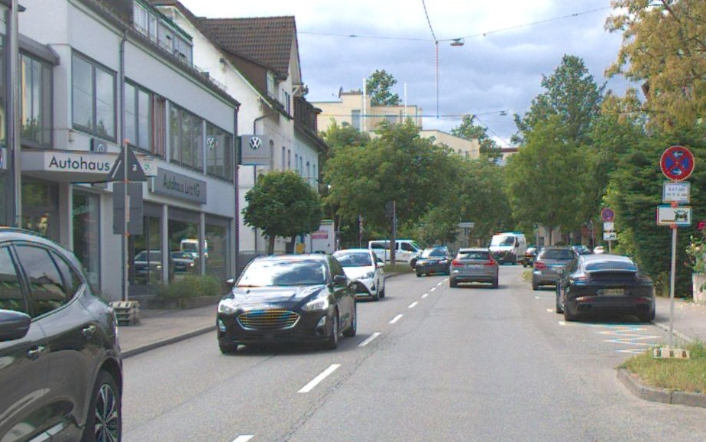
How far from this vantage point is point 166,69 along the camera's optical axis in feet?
135

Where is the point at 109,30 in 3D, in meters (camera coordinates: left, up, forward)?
(6.68, 5.00, 34.96)

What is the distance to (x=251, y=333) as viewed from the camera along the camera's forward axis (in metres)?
18.8

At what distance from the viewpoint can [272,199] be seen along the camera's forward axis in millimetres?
44938

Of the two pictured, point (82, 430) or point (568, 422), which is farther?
point (568, 422)

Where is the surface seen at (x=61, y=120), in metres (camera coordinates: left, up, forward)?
(7.23, 2.37, 31.59)

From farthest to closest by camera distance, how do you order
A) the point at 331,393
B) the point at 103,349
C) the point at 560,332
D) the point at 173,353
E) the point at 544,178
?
the point at 544,178 → the point at 560,332 → the point at 173,353 → the point at 331,393 → the point at 103,349

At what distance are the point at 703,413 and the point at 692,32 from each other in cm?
394

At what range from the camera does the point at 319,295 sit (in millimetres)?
18844

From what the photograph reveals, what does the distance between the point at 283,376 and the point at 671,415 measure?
5274 mm

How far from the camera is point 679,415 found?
422 inches

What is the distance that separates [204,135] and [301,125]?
2198cm

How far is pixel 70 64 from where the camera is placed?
104 feet

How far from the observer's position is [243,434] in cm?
986

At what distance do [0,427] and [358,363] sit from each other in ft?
30.6

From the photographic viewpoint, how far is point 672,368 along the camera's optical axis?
12.9 meters

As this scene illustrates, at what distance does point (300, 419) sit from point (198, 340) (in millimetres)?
10433

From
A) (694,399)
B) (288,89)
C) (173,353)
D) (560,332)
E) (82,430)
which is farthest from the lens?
(288,89)

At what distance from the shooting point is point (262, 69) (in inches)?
2388

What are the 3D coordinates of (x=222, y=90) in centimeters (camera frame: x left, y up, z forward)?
(500, 481, 4853)

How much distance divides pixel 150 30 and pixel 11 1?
14445 millimetres

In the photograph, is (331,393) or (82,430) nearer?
(82,430)

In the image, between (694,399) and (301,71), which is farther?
(301,71)
